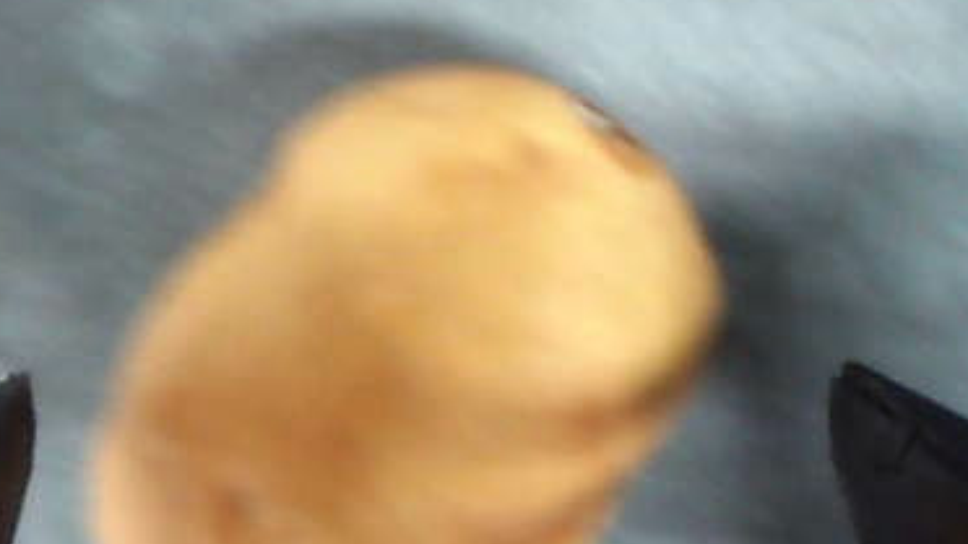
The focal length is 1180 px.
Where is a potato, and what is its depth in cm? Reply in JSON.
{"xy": [402, 402], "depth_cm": 13.1}
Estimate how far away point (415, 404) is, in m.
0.13
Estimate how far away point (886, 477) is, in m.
0.12
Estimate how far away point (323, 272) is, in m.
0.14
